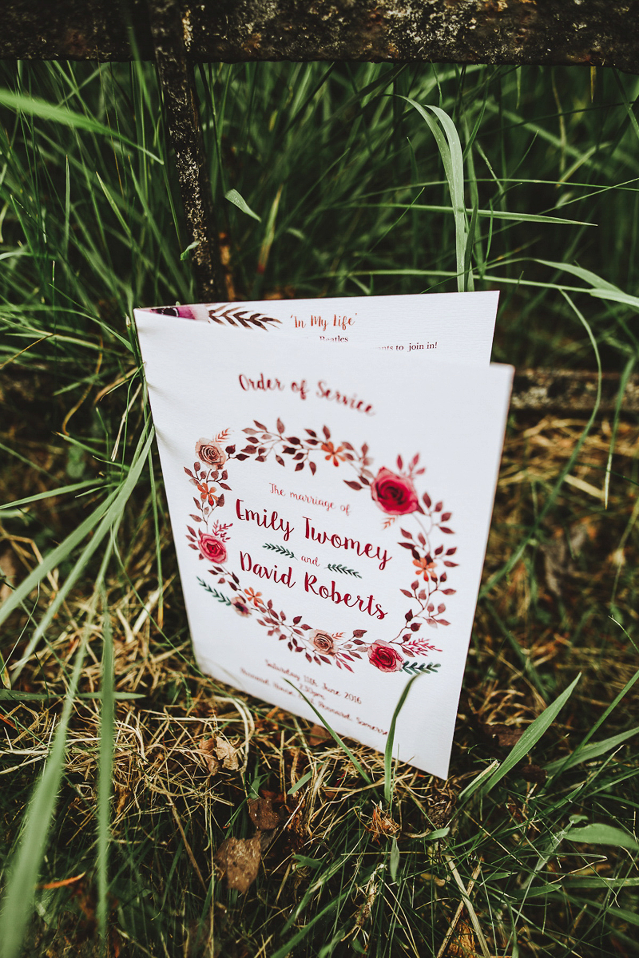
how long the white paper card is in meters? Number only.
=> 0.204
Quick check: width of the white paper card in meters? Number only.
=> 0.145
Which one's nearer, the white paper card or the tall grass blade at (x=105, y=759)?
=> tall grass blade
